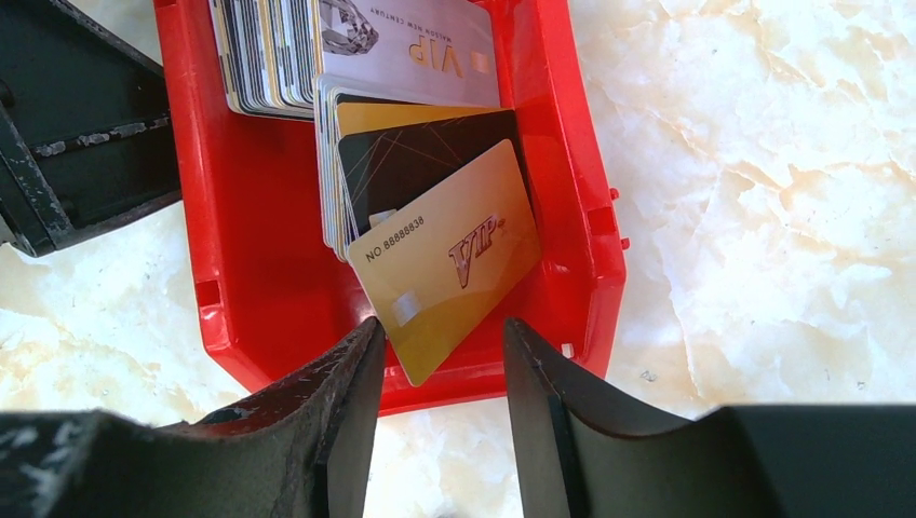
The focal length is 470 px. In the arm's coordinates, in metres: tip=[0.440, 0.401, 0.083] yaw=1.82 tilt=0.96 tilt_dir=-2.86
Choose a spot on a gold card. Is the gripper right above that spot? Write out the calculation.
Gold card: at (443, 258)
Where the gripper would land: (445, 326)
Error right in the image ≈ -0.001 m
Error up in the image ≈ 0.022 m
Image right, in the arm's axes = (cos(yaw), sin(yaw)) = (cos(1.82), sin(1.82)) = (-0.247, 0.969)
Image up, in the arm's axes = (-sin(yaw), cos(yaw)) = (-0.969, -0.247)
Move = error right × image right + error up × image up = -0.001 × (-0.247, 0.969) + 0.022 × (-0.969, -0.247) = (-0.021, -0.006) m
Goal = tip + move = (0.440, 0.401) + (-0.021, -0.006) = (0.419, 0.395) m
Length of the move = √((-0.021)² + (-0.006)²) = 0.022 m
Lined up (within 0.02 m)? 0.022 ≥ 0.02, so no
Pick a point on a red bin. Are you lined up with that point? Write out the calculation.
Red bin: at (281, 299)
Where the gripper would land: (445, 326)
Error right in the image ≈ -0.056 m
Error up in the image ≈ 0.009 m
Image right, in the arm's axes = (cos(yaw), sin(yaw)) = (cos(1.82), sin(1.82)) = (-0.247, 0.969)
Image up, in the arm's axes = (-sin(yaw), cos(yaw)) = (-0.969, -0.247)
Move = error right × image right + error up × image up = -0.056 × (-0.247, 0.969) + 0.009 × (-0.969, -0.247) = (0.005, -0.056) m
Goal = tip + move = (0.440, 0.401) + (0.005, -0.056) = (0.445, 0.345) m
Length of the move = √(0.005² + (-0.056)²) = 0.056 m
Lined up (within 0.02 m)? 0.056 ≥ 0.02, so no
